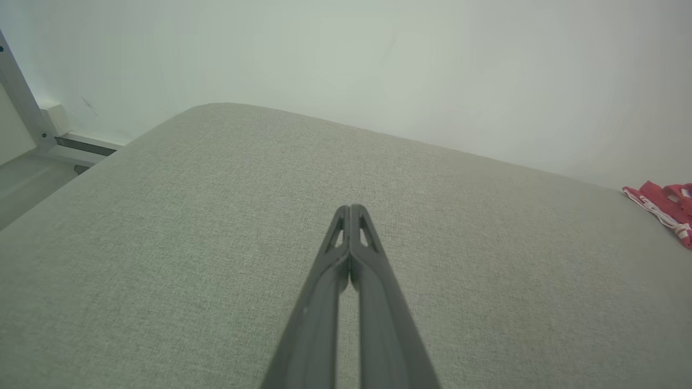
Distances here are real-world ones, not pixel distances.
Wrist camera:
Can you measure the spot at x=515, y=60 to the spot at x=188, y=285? 68.9 centimetres
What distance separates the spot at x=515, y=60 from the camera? 53.4 centimetres
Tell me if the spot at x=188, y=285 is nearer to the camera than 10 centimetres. no
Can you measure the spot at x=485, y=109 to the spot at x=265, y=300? 62.5 centimetres
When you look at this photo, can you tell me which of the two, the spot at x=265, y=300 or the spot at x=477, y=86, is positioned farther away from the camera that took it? the spot at x=477, y=86
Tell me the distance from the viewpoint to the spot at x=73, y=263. 20.1 centimetres
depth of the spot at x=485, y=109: 60.0 centimetres
